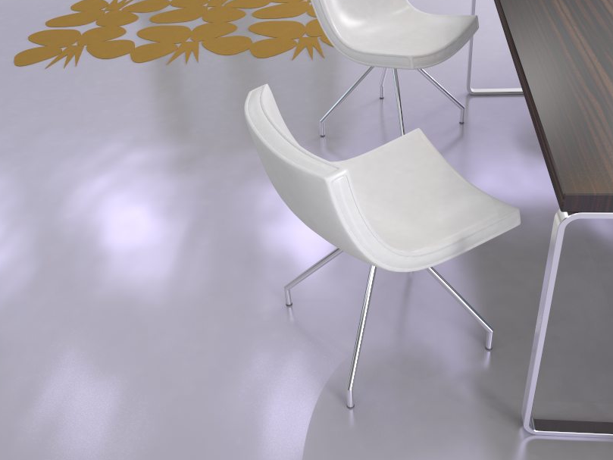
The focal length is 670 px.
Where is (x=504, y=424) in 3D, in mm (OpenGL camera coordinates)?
(538, -527, -1839)

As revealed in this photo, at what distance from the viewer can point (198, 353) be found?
213cm

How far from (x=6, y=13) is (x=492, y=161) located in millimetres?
3918

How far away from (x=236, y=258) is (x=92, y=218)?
69 centimetres

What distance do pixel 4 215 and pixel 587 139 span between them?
2.33 meters

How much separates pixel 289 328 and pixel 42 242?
113 cm

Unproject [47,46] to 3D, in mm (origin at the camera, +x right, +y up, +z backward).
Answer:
(-1684, 1192, -4356)

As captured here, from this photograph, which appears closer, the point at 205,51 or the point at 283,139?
the point at 283,139

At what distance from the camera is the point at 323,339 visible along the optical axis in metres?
2.14

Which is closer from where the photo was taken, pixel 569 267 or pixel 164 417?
pixel 164 417

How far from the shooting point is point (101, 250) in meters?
2.60

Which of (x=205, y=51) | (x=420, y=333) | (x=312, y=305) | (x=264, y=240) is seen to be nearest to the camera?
(x=420, y=333)

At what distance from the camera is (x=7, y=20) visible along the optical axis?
15.9 ft

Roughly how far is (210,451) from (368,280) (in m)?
0.63

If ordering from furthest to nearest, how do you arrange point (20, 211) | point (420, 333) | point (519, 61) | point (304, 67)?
point (304, 67)
point (20, 211)
point (420, 333)
point (519, 61)

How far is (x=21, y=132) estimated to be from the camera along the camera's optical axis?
342cm

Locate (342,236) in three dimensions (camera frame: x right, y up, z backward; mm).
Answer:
(84, -14, -1558)

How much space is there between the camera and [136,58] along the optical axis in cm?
408

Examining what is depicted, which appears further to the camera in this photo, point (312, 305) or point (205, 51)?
point (205, 51)

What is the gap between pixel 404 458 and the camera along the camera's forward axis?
5.84 feet

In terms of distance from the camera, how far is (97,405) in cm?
200

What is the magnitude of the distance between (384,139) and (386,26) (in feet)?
1.67

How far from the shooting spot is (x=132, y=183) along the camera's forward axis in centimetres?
296
